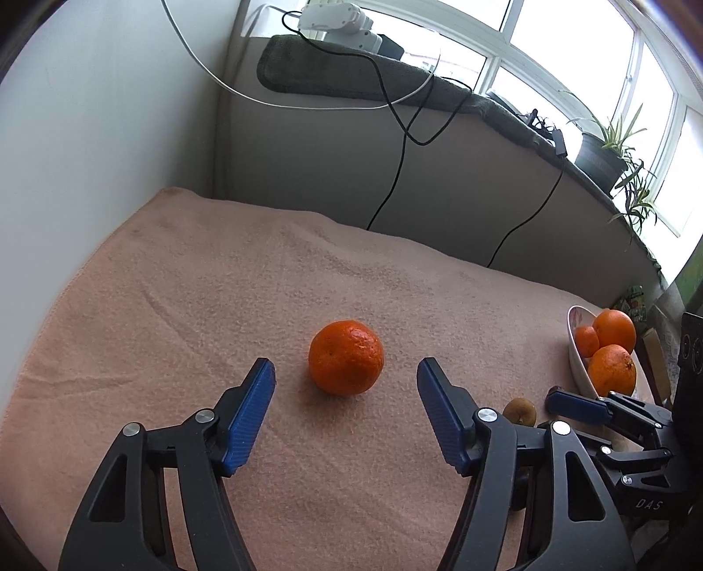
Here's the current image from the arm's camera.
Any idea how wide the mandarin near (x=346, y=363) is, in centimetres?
Approx. 4.1 cm

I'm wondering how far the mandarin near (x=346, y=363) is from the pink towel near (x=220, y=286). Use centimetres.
Approx. 10.6 cm

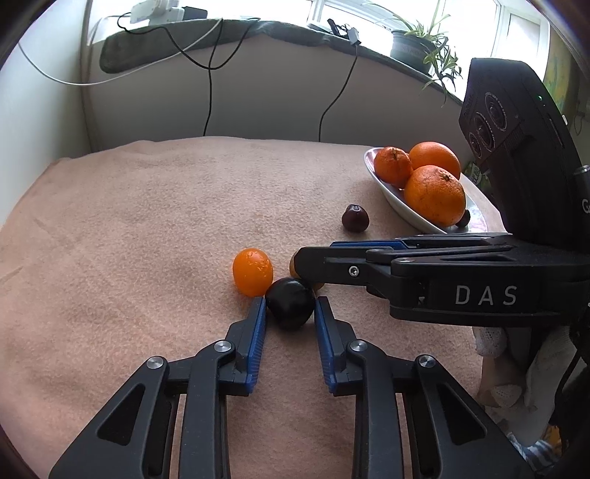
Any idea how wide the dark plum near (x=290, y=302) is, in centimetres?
Approx. 2.7 cm

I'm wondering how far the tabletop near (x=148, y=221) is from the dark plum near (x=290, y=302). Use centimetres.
Approx. 13.1 cm

